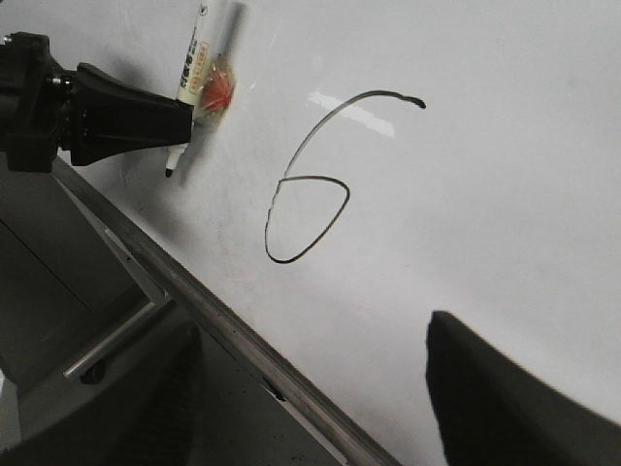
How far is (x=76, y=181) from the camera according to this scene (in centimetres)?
48.4

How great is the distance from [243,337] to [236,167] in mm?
118

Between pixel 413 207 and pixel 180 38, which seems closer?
pixel 413 207

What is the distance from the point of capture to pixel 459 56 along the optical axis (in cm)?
22.6

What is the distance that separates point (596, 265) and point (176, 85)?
31.2 centimetres

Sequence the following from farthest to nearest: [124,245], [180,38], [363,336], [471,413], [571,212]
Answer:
[124,245] → [180,38] → [363,336] → [571,212] → [471,413]

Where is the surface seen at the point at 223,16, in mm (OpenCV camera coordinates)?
(-62, -140, 325)

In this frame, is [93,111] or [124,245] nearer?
[93,111]

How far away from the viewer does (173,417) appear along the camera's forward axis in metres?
0.09

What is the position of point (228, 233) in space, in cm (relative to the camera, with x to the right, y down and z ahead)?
(-6.2, 0.8, 34.0)

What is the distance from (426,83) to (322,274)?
0.12 m

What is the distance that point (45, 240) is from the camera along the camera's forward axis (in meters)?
1.26

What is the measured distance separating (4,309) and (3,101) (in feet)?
4.08

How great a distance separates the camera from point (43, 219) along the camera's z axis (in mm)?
1230

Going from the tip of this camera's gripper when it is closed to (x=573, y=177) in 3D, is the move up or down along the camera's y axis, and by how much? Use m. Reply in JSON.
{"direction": "up", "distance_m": 0.051}

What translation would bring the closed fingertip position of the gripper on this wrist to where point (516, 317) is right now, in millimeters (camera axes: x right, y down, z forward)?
(89, 10, 95)

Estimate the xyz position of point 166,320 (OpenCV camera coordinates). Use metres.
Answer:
(-0.470, 0.311, 1.516)

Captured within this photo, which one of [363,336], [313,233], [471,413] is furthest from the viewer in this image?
[313,233]

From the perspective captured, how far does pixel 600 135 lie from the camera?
0.623ft

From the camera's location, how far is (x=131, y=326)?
1443 mm

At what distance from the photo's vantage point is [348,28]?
0.874ft

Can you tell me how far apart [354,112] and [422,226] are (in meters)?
0.08

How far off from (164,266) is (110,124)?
0.13m

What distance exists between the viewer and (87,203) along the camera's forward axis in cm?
46.5

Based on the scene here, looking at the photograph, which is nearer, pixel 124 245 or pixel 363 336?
pixel 363 336

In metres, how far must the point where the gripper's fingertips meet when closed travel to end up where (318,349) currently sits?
0.18

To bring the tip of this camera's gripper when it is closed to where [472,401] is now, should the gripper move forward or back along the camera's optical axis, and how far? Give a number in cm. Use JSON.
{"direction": "back", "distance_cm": 2.9}
